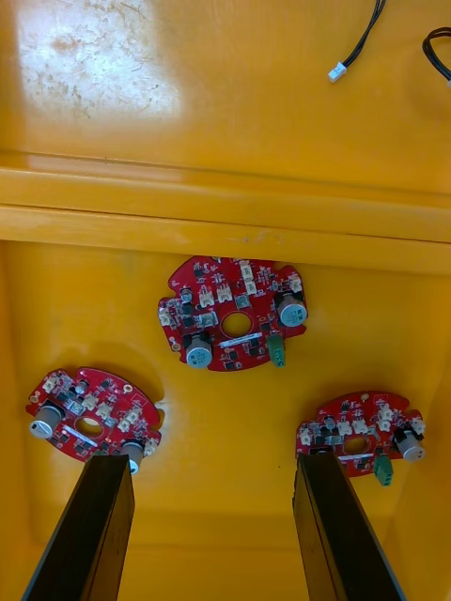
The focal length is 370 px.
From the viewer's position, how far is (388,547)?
31.5cm

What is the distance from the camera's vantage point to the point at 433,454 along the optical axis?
268 millimetres

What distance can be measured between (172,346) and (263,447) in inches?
4.43

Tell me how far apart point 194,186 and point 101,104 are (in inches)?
3.59

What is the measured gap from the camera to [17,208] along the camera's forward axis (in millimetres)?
154

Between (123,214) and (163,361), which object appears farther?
(163,361)

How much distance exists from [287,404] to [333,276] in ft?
0.327

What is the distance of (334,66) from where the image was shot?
0.648 feet

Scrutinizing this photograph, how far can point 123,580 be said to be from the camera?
0.293 m

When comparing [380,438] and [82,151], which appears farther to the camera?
[380,438]

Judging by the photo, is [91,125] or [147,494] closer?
[91,125]

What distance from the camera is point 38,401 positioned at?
251mm

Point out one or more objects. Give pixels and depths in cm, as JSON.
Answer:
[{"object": "yellow bin", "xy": [95, 56], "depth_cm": 19.3}, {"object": "circuit boards", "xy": [232, 315], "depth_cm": 23.8}]

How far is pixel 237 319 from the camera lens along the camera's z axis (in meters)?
0.240

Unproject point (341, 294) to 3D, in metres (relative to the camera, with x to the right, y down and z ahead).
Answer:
(0.081, 0.002, 0.240)

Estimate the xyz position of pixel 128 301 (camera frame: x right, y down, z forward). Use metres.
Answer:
(-0.057, 0.007, 0.238)

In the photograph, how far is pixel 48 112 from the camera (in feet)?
0.660

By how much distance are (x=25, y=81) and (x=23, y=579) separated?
0.356 m
